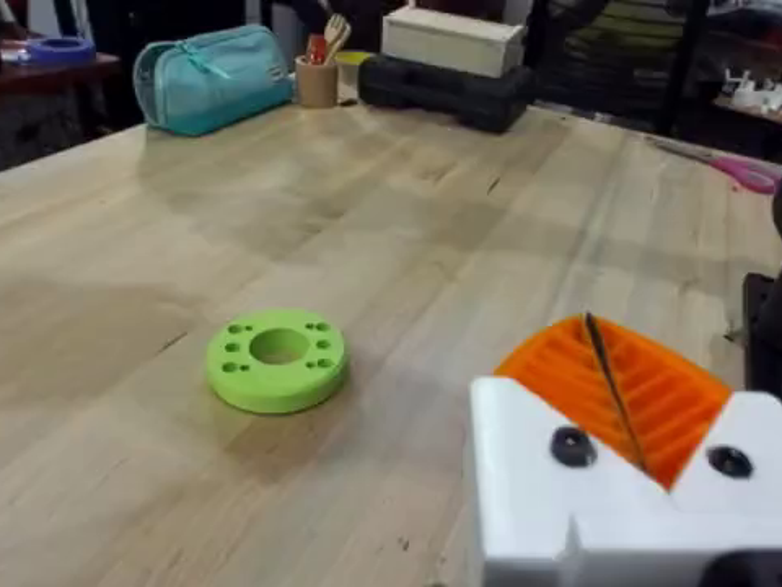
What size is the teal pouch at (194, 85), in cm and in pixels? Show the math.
True size ≈ 20.9 cm
Edge pixels: (137, 96), (288, 68)
Size in the image = sqrt((288 - 137)^2 + (96 - 68)^2) = 154 px
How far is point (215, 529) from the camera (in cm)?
30.3
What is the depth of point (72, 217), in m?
0.533
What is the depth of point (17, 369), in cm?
37.6
